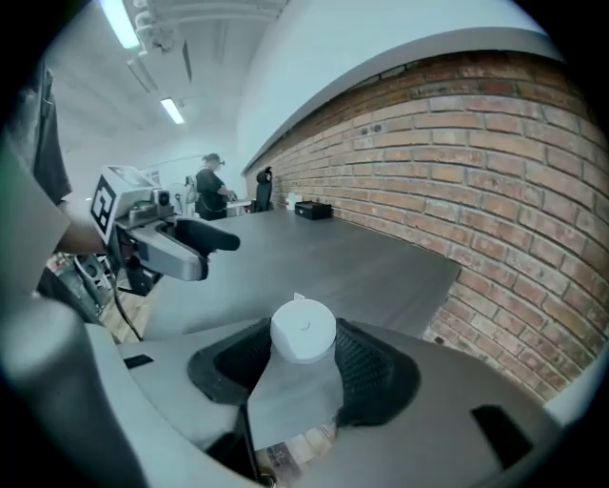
[request] From the camera's point of view, is the spot at <192, 132> or the tape measure at <302, 330> farther away?
[reply] the spot at <192, 132>
[request] How far back from the lens is the spot at <287, 123>?
[reply] approx. 34.8 in
[request] What distance separates the spot at <325, 337> from the camera?
[reply] approx. 3.6 in
